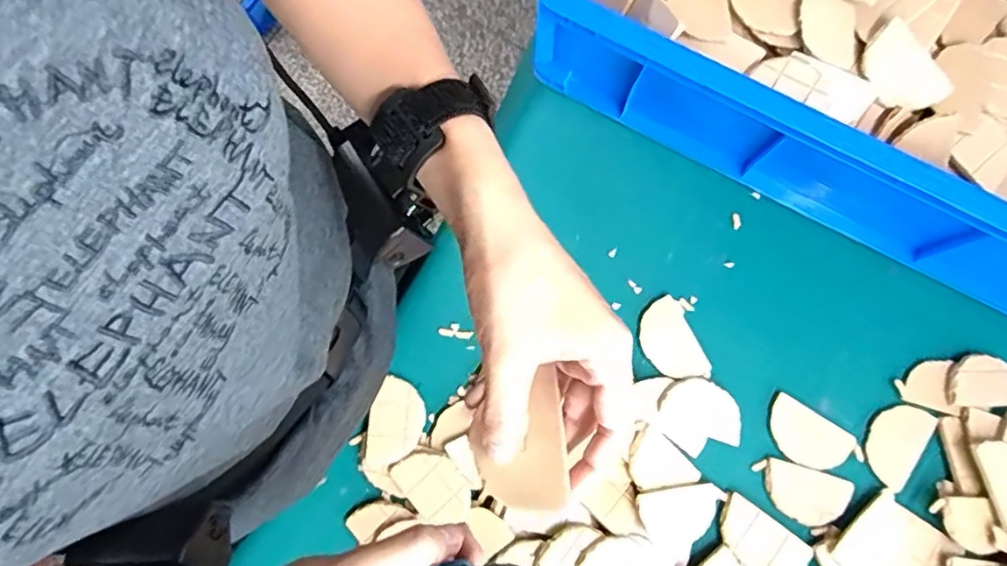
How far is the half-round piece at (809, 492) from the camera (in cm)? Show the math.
Endpoints: (764, 472), (852, 498)
True size: about 7.4 cm
Size in the image = sqrt((852 - 764)^2 + (498 - 472)^2) = 92 px
Focal length: about 590 px
Depth = focal length * true size / size in the image = 590 * 7.4 / 92 = 47.5 cm
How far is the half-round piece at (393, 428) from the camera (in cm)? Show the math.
Endpoints: (399, 377), (375, 471)
True size: about 7.7 cm
Size in the image = sqrt((399 - 375)^2 + (471 - 377)^2) = 97 px
Depth = focal length * true size / size in the image = 590 * 7.7 / 97 = 46.8 cm
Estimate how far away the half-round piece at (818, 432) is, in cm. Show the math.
Endpoints: (774, 396), (859, 449)
True size: about 8.2 cm
Size in the image = sqrt((859 - 774)^2 + (449 - 396)^2) = 100 px
Depth = focal length * true size / size in the image = 590 * 8.2 / 100 = 48.4 cm
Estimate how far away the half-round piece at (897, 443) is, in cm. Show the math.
Endpoints: (926, 410), (885, 486)
True size: about 7.1 cm
Size in the image = sqrt((926 - 885)^2 + (486 - 410)^2) = 86 px
Depth = focal length * true size / size in the image = 590 * 7.1 / 86 = 48.7 cm
